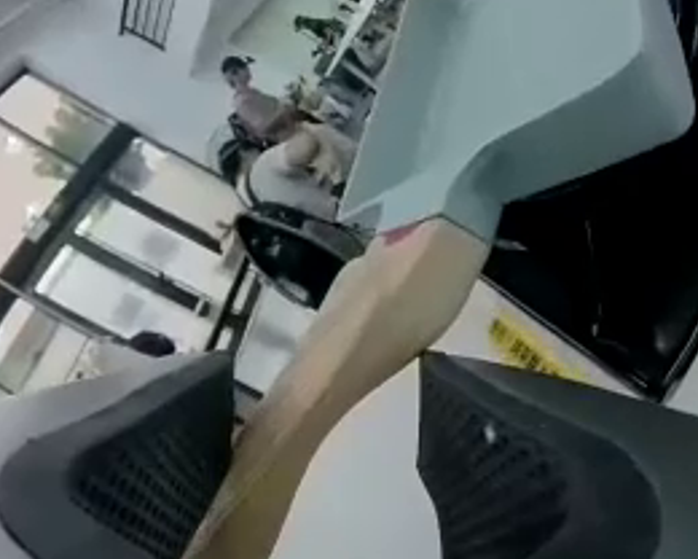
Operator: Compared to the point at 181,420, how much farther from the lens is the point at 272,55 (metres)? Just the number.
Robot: 4.96
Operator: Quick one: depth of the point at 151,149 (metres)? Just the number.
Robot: 4.36
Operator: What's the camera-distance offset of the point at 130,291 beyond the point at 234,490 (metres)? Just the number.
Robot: 3.80
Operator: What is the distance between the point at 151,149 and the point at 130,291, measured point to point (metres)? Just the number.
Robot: 1.77
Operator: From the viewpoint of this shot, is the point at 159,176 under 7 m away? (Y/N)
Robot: Y.
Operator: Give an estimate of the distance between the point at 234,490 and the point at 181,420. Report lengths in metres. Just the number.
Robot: 0.04
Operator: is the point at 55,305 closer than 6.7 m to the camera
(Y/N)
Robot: Y.
